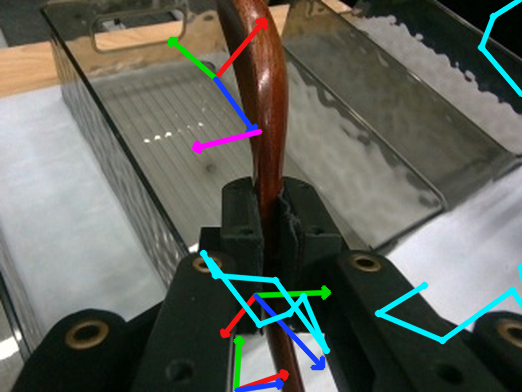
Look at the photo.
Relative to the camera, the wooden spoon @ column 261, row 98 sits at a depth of 0.092 metres.
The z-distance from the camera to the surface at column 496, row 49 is 0.374 metres.
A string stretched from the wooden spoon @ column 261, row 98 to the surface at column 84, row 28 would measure 0.240 metres.
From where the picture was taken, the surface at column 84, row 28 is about 0.261 metres away.
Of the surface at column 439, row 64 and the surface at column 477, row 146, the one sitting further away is the surface at column 439, row 64.
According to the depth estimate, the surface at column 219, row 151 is 0.295 metres from the camera.
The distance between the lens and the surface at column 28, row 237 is 0.214 metres.
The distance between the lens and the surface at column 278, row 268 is 0.094 metres.
